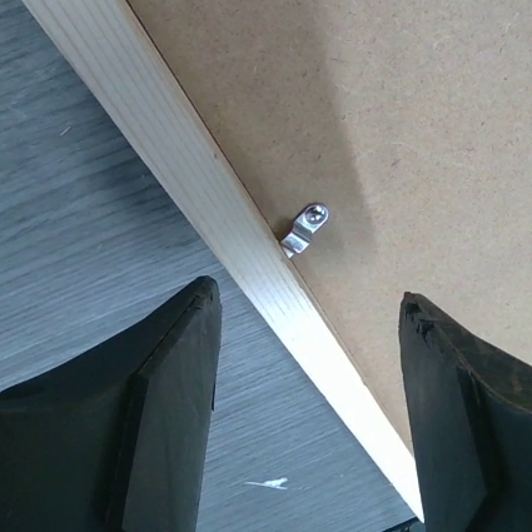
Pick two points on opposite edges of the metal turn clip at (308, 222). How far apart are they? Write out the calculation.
Actual size ≈ 1.9 cm
Endpoints: (285, 253), (322, 204)
Size in pixels = sqrt((322 - 285)^2 + (253 - 204)^2) = 61 px
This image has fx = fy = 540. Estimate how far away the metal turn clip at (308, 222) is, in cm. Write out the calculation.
Depth = focal length * actual size / size in pixels = 540 * 1.9 / 61 = 16.8 cm
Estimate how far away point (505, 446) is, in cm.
6.3
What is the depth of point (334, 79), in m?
0.14
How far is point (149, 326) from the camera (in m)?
0.11
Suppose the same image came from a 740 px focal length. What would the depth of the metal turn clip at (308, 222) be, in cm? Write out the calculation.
Depth = focal length * actual size / size in pixels = 740 * 1.9 / 61 = 23.0 cm
